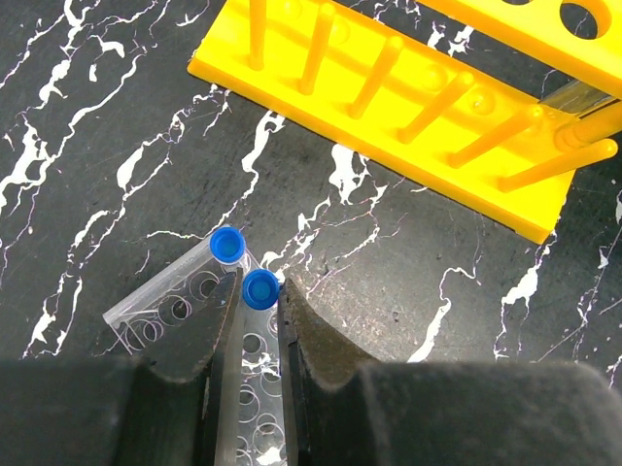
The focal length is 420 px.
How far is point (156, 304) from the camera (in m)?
0.236
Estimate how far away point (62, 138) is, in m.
0.246
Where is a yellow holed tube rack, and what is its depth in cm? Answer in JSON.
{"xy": [315, 34], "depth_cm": 19.2}
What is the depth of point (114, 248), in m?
0.238
